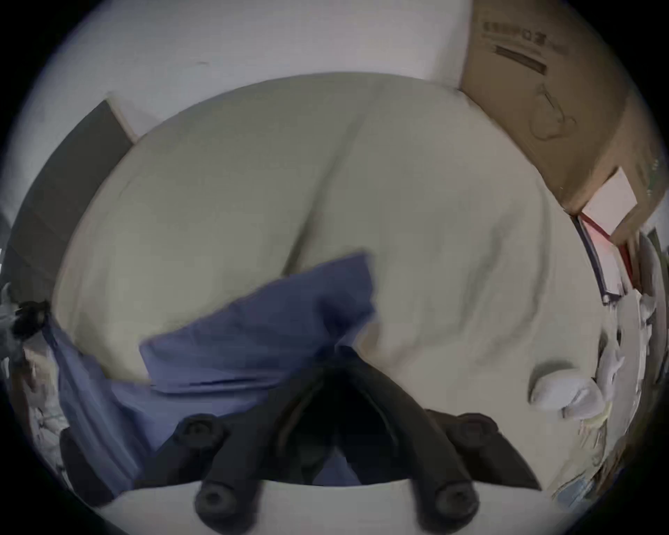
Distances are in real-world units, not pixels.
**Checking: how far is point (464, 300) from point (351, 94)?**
approx. 413 millimetres

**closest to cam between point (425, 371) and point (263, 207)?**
point (425, 371)

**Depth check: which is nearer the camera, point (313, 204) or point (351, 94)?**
point (313, 204)

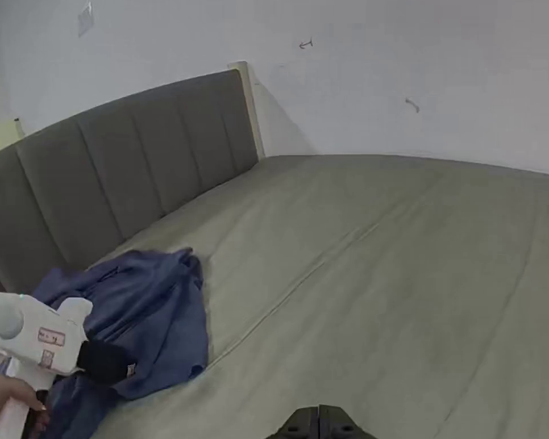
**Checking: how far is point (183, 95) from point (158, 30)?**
approx. 678 millimetres

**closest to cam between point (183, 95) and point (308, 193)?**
point (308, 193)

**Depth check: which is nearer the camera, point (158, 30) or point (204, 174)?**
point (204, 174)

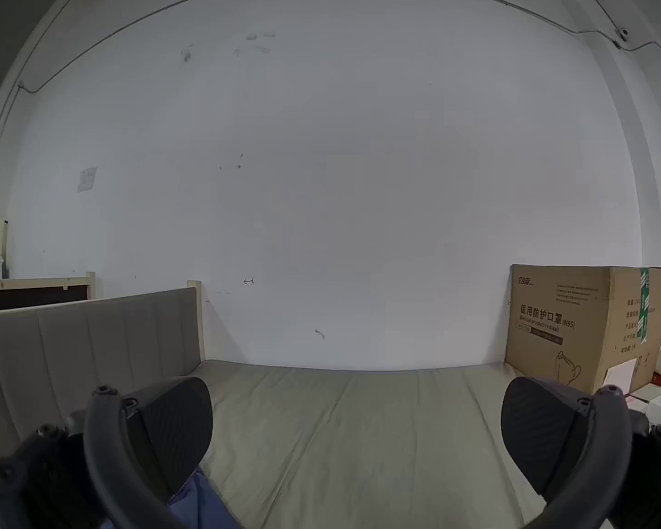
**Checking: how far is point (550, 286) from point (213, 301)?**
approx. 1504 millimetres

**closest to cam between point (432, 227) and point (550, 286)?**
point (550, 286)

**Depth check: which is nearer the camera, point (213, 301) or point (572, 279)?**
point (572, 279)

